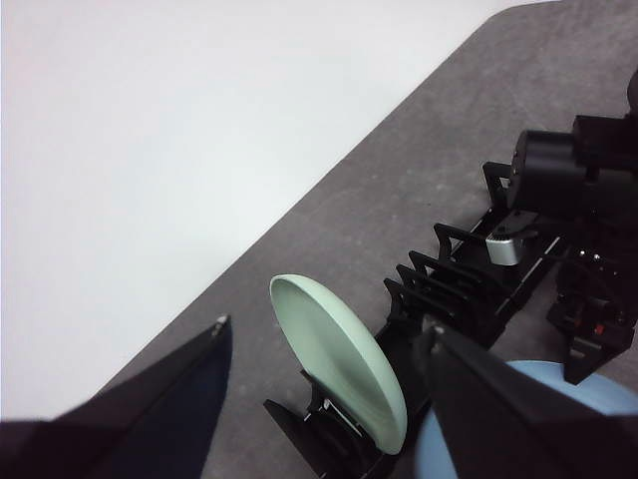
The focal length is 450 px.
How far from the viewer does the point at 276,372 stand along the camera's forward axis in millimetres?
623

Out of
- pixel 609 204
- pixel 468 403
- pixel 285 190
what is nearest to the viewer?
pixel 468 403

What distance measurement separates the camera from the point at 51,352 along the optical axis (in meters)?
0.74

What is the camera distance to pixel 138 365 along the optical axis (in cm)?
79.3

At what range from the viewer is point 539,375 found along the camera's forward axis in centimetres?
42.8

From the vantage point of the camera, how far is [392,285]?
0.53 metres

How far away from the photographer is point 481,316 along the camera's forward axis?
0.48m

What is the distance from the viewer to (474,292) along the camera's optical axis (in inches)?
18.52

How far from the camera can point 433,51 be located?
98.9cm

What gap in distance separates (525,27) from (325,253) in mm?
643

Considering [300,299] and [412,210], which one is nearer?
[300,299]

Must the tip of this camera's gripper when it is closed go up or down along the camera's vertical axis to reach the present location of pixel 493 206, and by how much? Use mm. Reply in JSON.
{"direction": "up", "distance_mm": 72}

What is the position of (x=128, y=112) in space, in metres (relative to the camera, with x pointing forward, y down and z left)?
(0.710, -0.200, 0.310)

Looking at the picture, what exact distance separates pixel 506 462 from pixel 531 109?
2.499 feet

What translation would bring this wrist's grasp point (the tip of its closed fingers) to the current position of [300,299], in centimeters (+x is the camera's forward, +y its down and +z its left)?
(35.3, 3.7, 2.8)

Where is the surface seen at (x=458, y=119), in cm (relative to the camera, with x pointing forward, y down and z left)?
(82.3, -21.9, -23.8)

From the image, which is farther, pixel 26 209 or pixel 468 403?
pixel 26 209

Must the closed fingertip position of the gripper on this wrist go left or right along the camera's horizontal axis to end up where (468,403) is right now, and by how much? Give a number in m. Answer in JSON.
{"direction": "right", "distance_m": 0.031}

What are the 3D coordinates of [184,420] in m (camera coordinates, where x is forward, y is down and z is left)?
(0.099, 0.039, 0.031)

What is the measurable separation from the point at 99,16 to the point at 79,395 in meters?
0.61

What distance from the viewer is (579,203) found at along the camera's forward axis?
0.33 m

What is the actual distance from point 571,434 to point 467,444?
0.131 feet

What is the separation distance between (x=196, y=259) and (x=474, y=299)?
0.54m

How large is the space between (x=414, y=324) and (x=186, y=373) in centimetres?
45.9

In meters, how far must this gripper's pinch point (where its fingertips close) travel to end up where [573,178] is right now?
0.27

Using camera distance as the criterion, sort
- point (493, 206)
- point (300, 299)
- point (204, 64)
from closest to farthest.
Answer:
1. point (300, 299)
2. point (493, 206)
3. point (204, 64)

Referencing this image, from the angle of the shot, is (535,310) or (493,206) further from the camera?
(493,206)
